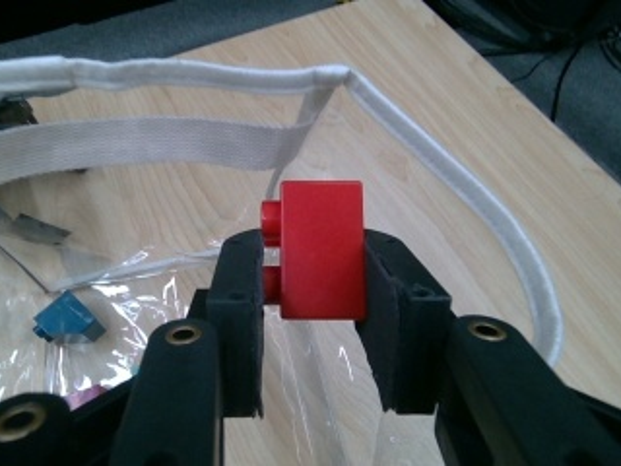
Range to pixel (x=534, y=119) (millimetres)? Around 456 mm.
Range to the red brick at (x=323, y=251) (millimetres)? Around 97 mm.
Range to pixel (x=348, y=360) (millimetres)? Around 317 mm.
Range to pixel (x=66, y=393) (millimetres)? Around 281 mm.
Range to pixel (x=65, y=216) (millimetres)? Around 347 mm.
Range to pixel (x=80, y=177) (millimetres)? Around 367 mm.
